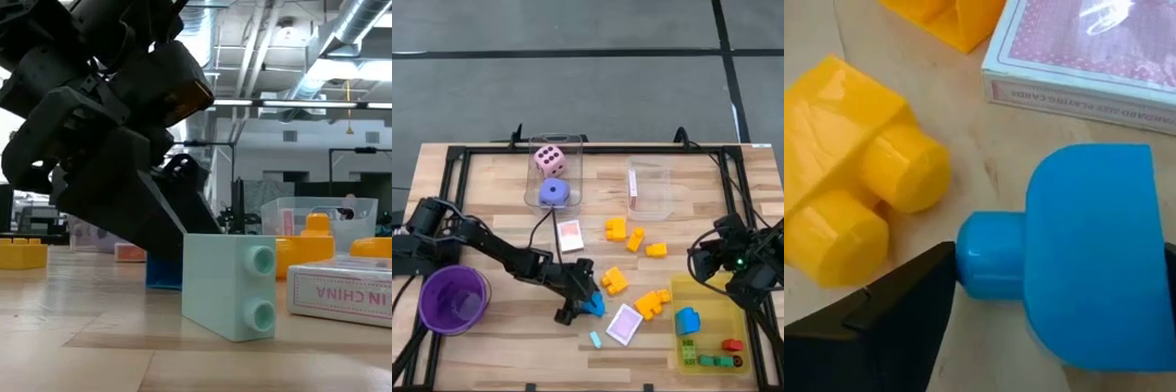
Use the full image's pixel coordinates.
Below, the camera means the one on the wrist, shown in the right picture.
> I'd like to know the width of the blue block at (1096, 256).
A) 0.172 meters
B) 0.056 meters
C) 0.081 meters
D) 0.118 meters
B
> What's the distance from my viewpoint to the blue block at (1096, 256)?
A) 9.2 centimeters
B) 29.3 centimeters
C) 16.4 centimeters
A
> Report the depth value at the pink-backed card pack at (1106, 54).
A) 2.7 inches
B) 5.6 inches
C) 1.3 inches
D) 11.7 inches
B
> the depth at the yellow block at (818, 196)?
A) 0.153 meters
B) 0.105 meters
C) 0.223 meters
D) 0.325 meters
B
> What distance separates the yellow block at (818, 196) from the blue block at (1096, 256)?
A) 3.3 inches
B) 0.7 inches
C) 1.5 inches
A
